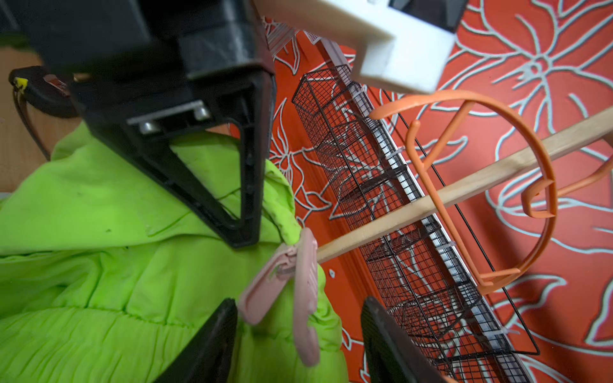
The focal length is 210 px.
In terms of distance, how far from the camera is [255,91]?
0.073 m

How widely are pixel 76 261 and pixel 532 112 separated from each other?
615 mm

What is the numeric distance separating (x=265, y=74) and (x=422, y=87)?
6.2 cm

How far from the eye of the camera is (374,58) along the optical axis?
0.083m

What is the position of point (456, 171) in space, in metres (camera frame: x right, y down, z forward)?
(0.311, -0.028, 0.426)

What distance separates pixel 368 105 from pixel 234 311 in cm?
49.7

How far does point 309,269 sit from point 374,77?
0.077 meters

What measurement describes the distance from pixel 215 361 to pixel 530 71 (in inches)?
23.16

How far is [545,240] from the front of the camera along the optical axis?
10.01 inches

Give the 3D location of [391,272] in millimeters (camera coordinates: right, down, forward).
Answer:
(203, 176, 473)

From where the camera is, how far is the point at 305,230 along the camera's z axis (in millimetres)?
117

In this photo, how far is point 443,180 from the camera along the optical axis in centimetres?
43.6

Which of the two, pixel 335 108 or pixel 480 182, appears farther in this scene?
pixel 335 108

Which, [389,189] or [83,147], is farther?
[389,189]

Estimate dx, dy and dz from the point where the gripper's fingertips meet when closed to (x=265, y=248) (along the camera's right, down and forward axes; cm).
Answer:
(-2.1, -1.7, 3.0)

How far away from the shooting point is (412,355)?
0.063m

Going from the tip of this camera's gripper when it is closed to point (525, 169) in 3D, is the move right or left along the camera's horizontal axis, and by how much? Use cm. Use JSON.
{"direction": "right", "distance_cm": 22.8}

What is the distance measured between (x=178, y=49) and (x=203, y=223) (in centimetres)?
7.7

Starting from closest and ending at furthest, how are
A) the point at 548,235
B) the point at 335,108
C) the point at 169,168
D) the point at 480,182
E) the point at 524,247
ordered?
1. the point at 169,168
2. the point at 480,182
3. the point at 548,235
4. the point at 524,247
5. the point at 335,108

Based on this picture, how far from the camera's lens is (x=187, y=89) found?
2.76 inches

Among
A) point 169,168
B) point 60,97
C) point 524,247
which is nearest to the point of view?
point 169,168

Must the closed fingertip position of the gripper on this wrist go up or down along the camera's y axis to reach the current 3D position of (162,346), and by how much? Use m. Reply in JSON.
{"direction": "down", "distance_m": 0.028}

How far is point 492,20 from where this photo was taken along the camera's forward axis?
40.9 cm

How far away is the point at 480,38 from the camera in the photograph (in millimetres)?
416

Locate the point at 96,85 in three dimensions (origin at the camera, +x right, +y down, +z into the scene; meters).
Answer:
(-0.065, -0.030, 0.068)

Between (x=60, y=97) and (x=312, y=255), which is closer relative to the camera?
(x=312, y=255)

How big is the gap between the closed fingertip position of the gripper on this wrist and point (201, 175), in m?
0.074
